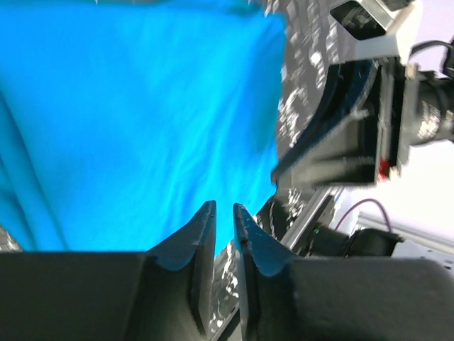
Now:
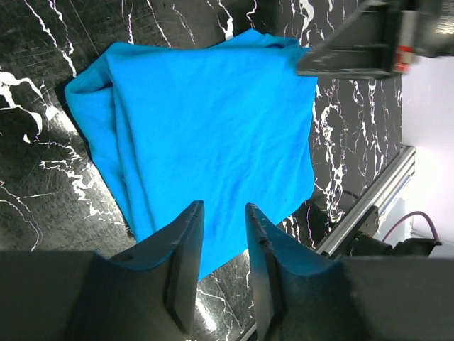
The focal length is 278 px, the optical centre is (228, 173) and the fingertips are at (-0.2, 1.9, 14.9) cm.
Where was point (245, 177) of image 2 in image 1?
[202, 182]
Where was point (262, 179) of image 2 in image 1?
[221, 181]
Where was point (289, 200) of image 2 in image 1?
[253, 201]
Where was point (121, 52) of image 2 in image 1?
out of view
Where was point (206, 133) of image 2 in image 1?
[151, 128]
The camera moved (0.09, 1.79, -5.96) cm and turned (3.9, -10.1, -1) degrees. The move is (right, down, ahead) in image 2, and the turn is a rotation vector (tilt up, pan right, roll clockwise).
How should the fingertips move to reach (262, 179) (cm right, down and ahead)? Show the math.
In image 1: (221, 181)
Lens distortion: small
Corrected for the turn = (221, 181) rotated by (-3.9, 10.1, 1) degrees = (270, 201)
Disparity in y = 201 - 179 = 22 px
Pixels from centre = 201 - 173 = 28 px
Depth = (focal length * move down - pixels from centre * move ahead) / disparity = (278 * 1.79 - 28 * (-5.96)) / 22 = (497.62 - (-166.88)) / 22 = 664.5 / 22 = 30.2 cm
Right of the camera = (x - centre x) * depth / focal length = (262 - 228) * 30.2 / 278 = 3.7 cm
Down from the camera = (y - centre y) * depth / focal length = (179 - 173) * 30.2 / 278 = 0.7 cm
Offset = (right, down, depth) - fingertips = (3.7, 0.7, 30.2) - (-0.2, 1.9, 14.9) = (3.9, -1.2, 15.3) cm
Is that point where the fingertips would close? no
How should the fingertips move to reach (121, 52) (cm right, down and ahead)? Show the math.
In image 1: out of view, so can't triangulate
Estimated depth ~ 20.3 cm
Right of the camera = (x - centre x) * depth / focal length = (121 - 228) * 20.3 / 278 = -7.8 cm
Down from the camera = (y - centre y) * depth / focal length = (52 - 173) * 20.3 / 278 = -8.8 cm
Offset = (right, down, depth) - fingertips = (-7.8, -8.8, 20.3) - (-0.2, 1.9, 14.9) = (-7.6, -10.7, 5.4) cm
Is that point where the fingertips would close? no
